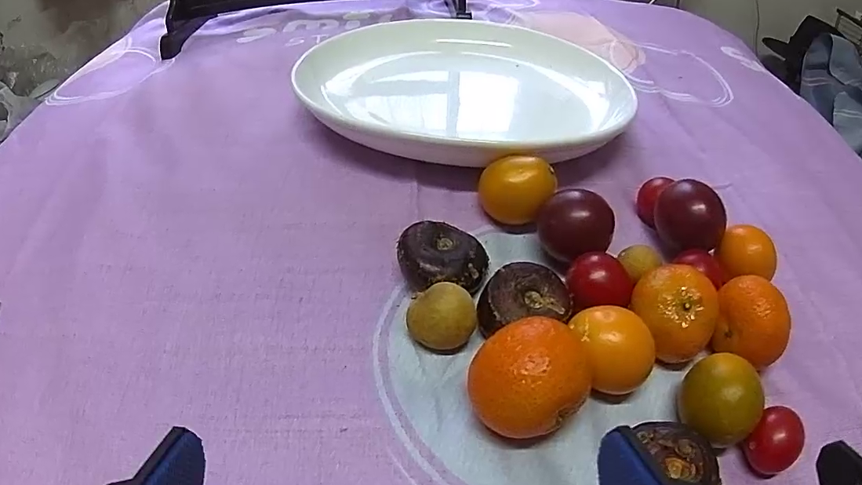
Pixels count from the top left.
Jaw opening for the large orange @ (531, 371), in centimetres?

4 cm, roughly.

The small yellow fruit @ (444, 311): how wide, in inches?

Maybe 1 in.

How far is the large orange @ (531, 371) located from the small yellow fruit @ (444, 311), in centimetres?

About 5 cm apart.

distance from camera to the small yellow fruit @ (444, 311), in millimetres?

About 191 mm.

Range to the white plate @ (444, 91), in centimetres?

Roughly 36 cm.

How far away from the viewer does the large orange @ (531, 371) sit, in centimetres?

Somewhere near 15 cm.

